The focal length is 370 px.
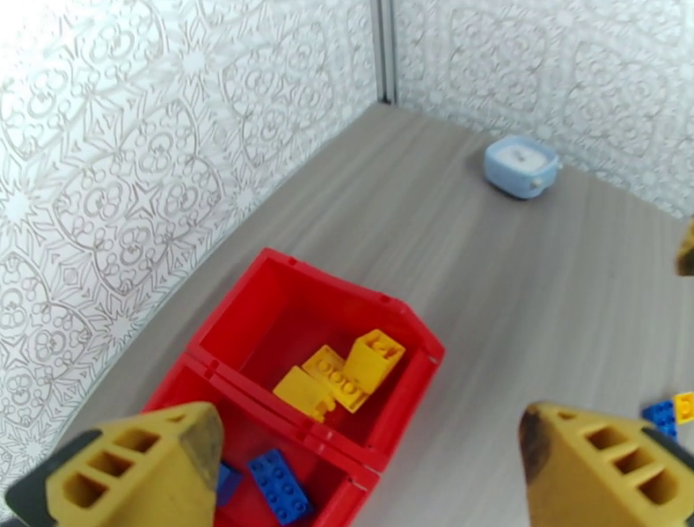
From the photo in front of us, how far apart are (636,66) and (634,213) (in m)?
0.224

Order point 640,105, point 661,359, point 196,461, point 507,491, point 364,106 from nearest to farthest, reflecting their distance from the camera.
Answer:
point 196,461
point 507,491
point 661,359
point 640,105
point 364,106

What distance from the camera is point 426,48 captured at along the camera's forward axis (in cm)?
55.1

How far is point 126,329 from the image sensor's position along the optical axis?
1.289ft

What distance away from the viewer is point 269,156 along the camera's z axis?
19.56 inches

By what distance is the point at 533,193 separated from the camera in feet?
1.372

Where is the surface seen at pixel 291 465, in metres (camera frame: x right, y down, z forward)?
(-0.050, 0.175, 0.280)

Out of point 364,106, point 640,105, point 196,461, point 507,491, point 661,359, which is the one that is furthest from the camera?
point 364,106

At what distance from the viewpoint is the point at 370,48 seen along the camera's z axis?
0.568 m

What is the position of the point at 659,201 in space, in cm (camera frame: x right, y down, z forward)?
(53.6, -10.1, 44.3)

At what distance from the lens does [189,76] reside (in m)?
0.333

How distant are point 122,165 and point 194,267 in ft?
0.593

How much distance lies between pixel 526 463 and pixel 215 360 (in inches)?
9.46

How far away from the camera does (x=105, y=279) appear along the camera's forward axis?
1.140 ft

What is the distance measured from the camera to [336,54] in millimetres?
508

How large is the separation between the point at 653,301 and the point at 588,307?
10.7cm

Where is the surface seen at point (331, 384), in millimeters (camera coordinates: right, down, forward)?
(-14, 106, 314)

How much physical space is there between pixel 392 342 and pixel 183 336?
233mm

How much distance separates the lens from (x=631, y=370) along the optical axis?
27.9cm

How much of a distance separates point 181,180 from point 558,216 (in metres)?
0.467

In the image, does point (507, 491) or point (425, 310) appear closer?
point (507, 491)

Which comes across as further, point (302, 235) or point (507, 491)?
point (302, 235)
